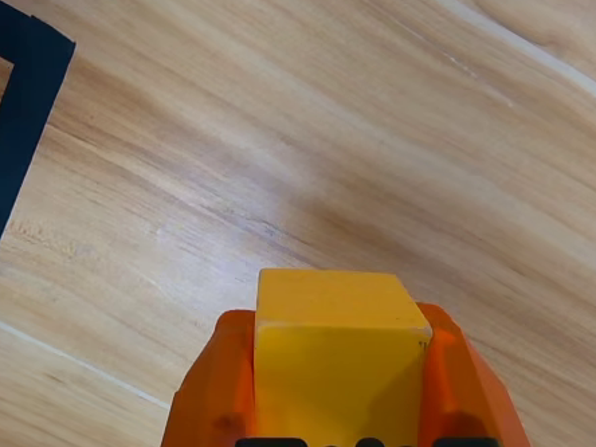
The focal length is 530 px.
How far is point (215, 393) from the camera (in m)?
0.11
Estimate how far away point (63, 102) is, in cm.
21.8
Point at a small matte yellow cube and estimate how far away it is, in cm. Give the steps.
Location: (344, 337)
Edge pixels: (254, 359), (421, 367)
Span in the image = √((421 − 254)² + (367 − 359)²) = 167 px
Physical span ≈ 3.9 cm
Distance from the camera = focal length × physical span ÷ span in the image = 530 × 3.9 ÷ 167 = 12.4 cm
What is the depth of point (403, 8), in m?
0.21
